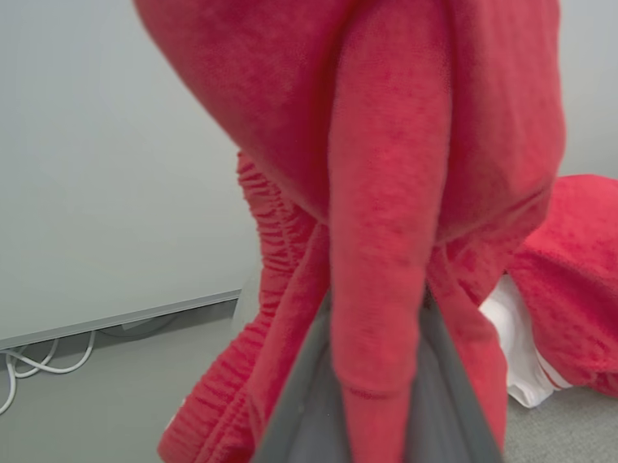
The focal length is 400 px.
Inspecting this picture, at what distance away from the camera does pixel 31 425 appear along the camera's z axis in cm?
66.4

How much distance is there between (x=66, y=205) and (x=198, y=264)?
0.212 metres

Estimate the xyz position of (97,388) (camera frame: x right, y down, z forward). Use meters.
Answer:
(-0.345, 0.259, 0.715)

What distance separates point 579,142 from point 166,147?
84.9cm

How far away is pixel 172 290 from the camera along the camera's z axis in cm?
75.3

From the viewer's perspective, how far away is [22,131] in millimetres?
578

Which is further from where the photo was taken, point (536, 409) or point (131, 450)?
point (131, 450)

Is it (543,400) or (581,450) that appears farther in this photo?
(543,400)

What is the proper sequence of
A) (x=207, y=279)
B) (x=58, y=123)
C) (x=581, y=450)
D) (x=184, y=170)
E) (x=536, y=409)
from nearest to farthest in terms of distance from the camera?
(x=581, y=450), (x=536, y=409), (x=58, y=123), (x=184, y=170), (x=207, y=279)

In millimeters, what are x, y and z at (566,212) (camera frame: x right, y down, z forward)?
(140, -10, 196)

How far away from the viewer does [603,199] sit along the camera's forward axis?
190 mm

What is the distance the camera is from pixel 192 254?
73.0 cm

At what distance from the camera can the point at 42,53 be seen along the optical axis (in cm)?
54.2

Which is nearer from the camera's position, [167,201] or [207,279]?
[167,201]

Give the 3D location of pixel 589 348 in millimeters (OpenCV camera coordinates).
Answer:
(142, 61, 180)

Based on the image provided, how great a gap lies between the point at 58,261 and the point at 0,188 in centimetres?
13.1

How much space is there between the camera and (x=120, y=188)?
647 mm

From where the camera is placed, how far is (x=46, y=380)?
0.736 m

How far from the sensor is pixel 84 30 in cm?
54.0

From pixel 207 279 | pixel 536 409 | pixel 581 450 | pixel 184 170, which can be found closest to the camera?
pixel 581 450

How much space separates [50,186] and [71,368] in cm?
33.2

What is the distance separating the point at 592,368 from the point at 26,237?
2.375 feet

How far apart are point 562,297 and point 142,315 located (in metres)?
0.724
